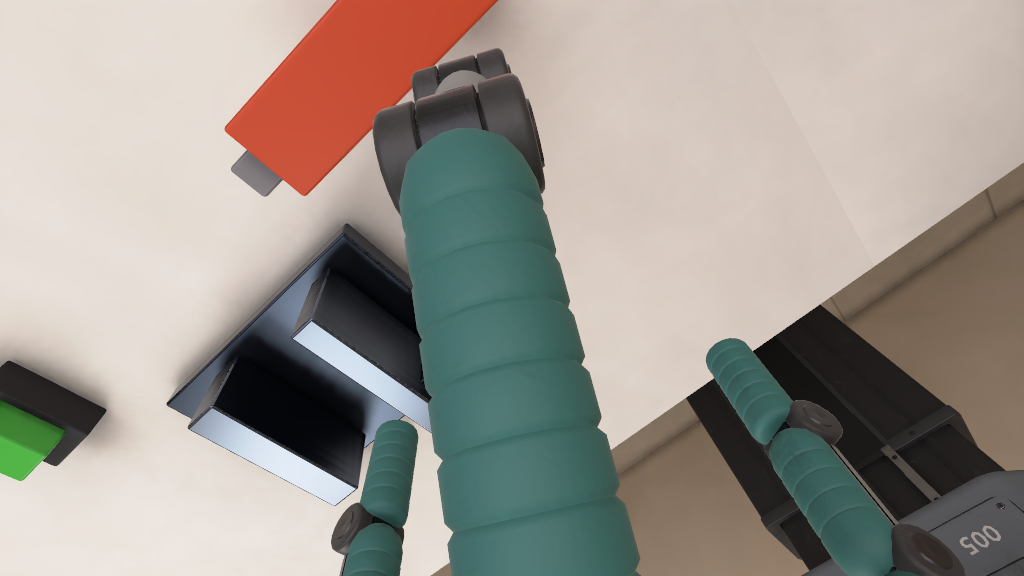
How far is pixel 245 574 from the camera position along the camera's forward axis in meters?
0.53

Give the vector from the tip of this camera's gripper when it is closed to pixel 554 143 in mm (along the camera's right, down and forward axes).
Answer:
(21, -107, 179)

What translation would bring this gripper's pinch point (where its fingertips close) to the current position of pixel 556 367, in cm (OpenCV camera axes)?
(-0.4, -0.2, -13.1)

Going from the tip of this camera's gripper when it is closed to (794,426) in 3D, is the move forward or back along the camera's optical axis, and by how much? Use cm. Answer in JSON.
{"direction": "back", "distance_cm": 2.5}

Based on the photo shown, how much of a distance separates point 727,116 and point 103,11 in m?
0.38

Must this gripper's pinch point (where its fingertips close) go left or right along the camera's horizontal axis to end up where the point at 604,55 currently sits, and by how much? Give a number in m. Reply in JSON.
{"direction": "right", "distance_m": 0.051}

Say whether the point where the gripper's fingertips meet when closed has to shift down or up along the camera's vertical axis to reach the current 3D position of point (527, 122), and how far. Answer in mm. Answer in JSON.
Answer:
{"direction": "up", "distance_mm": 27}

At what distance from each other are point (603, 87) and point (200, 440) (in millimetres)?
422

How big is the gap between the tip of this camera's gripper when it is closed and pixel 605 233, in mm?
231

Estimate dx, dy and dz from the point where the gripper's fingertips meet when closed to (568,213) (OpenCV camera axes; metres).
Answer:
(0.033, -0.063, 0.205)

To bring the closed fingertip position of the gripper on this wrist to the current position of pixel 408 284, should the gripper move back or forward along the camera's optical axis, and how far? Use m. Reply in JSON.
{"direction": "forward", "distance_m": 0.197}

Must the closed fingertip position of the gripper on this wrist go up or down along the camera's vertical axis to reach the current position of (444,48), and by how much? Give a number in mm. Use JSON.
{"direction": "up", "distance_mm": 113}

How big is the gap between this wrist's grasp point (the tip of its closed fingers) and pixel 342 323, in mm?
183

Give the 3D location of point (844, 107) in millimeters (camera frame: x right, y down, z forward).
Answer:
(235, -128, 370)

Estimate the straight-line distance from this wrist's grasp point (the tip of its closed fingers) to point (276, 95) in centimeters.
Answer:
15.2

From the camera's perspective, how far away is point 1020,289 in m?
1.39

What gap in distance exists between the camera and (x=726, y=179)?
0.39 m

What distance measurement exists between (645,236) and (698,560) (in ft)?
4.76

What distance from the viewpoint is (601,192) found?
37.6 centimetres

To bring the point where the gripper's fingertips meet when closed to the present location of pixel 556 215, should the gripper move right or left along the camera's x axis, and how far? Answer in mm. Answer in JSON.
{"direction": "right", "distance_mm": 24}
